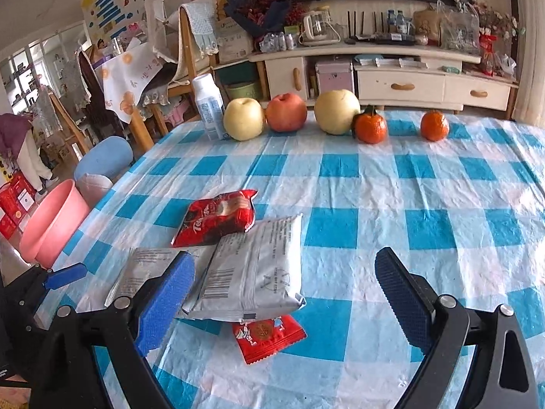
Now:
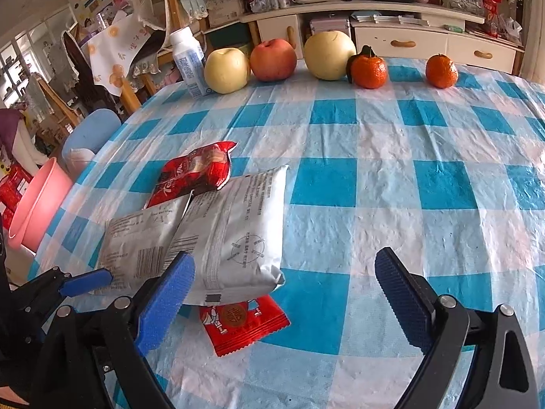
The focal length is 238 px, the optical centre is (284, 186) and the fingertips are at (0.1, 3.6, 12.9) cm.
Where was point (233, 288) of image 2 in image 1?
[265, 308]
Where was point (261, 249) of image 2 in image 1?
[287, 280]
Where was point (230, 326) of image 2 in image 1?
[259, 339]
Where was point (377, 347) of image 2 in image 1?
[374, 355]
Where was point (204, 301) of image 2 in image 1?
[241, 318]
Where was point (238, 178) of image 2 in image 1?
[261, 223]
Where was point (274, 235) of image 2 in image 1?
[295, 269]
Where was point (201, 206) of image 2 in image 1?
[232, 245]
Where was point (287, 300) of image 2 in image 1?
[302, 319]
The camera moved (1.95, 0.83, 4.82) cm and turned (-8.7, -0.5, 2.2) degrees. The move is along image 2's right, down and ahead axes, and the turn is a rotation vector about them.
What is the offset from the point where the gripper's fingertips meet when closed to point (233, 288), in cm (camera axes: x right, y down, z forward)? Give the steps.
Match in image 1: (265, 308)
Lens distortion: too large to triangulate
Depth ≈ 11.9 cm
Right of the camera ≈ -2.8 cm
Down from the camera ≈ 5.5 cm
From the fingertips = (right, down, depth) - fingertips = (-2.8, 5.5, 11.9) - (0.1, 3.6, 12.9) = (-2.9, 1.9, -1.0) cm
Between the fingers? maybe
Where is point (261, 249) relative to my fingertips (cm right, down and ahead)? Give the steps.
Match in image 1: (287, 280)
Lens distortion: small
Without the rotation = (287, 280) rotated by (8.7, 0.5, -2.2) degrees = (292, 240)
Parallax in x = 292 - 261 = 31 px
Pixels from centre = 292 - 284 = 8 px
Depth = (focal length * move right - pixels from centre * move ahead) / parallax = (238 * 1.95 - 8 * 4.82) / 31 = (464.1 - 38.56) / 31 = 425.54 / 31 = 13.7 cm
Right of the camera = (x - centre x) * depth / focal length = (261 - 284) * 13.7 / 238 = -1.3 cm
Down from the camera = (y - centre y) * depth / focal length = (249 - 186) * 13.7 / 238 = 3.6 cm
From the fingertips = (right, down, depth) - fingertips = (-1.3, 3.6, 13.7) - (0.1, 3.6, 12.9) = (-1.4, 0.0, 0.8) cm
Between the fingers? maybe
